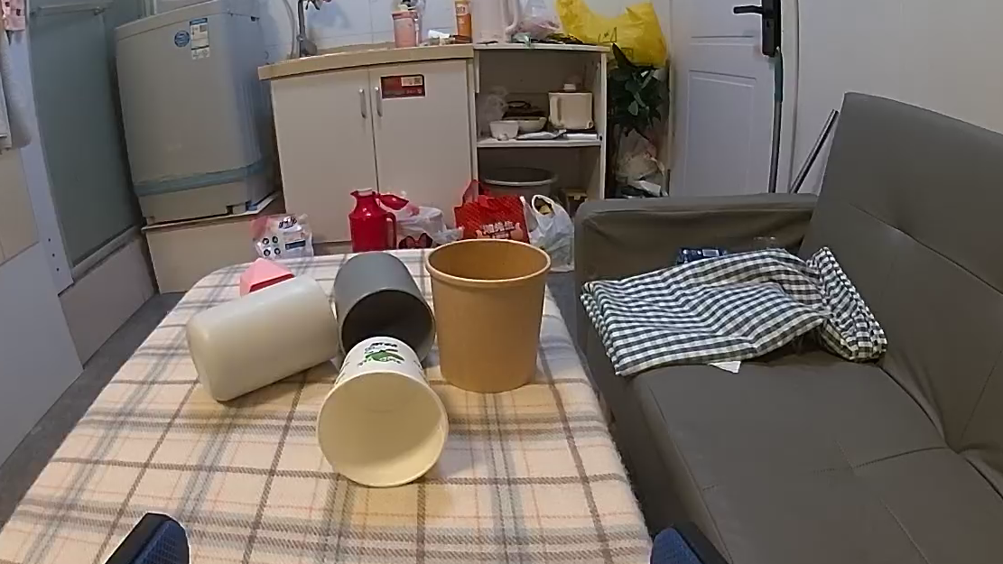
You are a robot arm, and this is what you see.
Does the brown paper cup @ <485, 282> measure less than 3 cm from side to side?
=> no
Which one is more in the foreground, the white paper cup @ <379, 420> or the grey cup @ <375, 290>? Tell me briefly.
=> The white paper cup.
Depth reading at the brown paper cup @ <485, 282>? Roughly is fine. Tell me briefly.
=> I'd say 35 cm.
